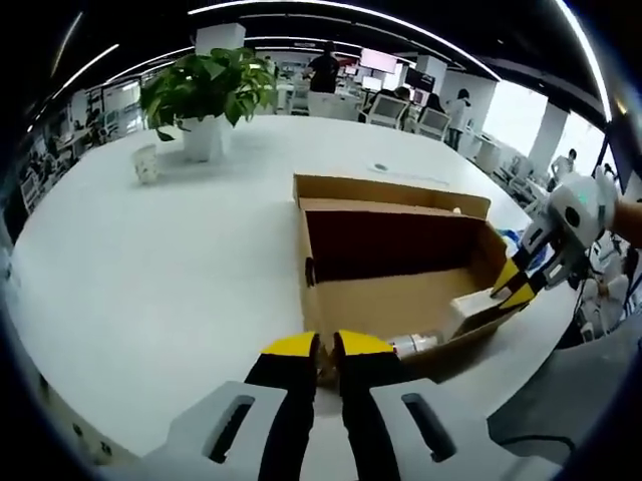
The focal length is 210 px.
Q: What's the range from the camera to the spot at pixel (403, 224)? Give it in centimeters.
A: Close to 25.2 centimeters.
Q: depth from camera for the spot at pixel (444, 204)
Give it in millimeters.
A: 376 millimeters.
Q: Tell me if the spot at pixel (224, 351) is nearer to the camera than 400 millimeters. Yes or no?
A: yes
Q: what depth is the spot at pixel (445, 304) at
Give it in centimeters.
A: It's about 25.4 centimeters away.
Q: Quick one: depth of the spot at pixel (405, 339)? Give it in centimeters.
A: I'd say 18.8 centimeters.
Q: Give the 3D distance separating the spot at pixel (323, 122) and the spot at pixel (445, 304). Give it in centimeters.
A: Around 88.7 centimeters.
